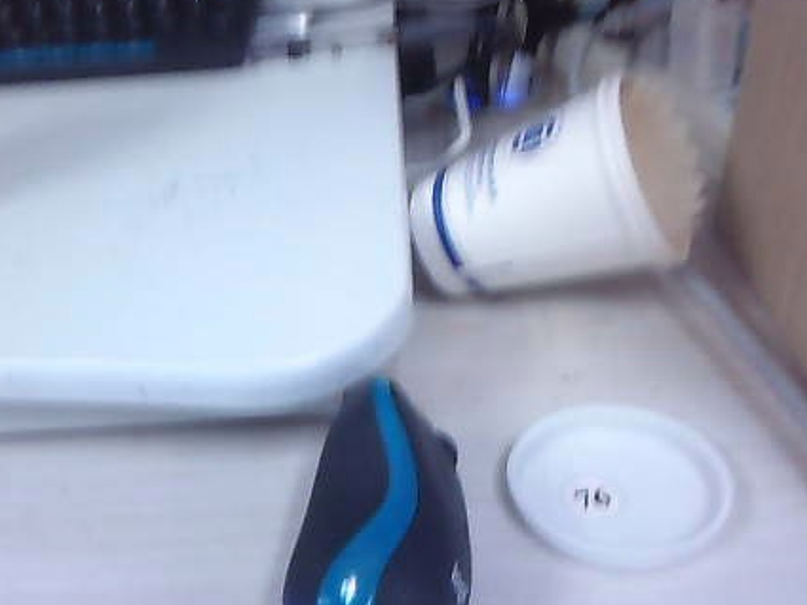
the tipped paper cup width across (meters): 0.067
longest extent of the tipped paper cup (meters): 0.111
